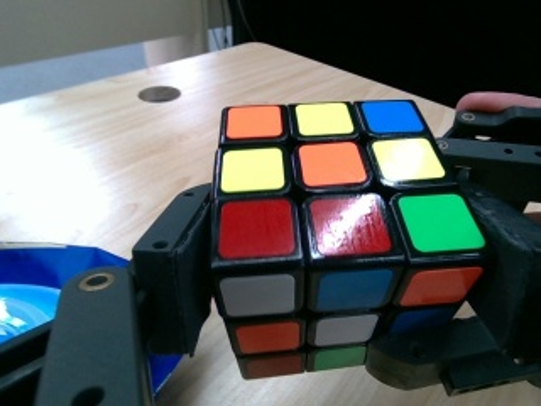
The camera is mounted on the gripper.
Query: Determine the physical width of the colour-tiled puzzle cube. In cm, please.
Result: 4.9 cm
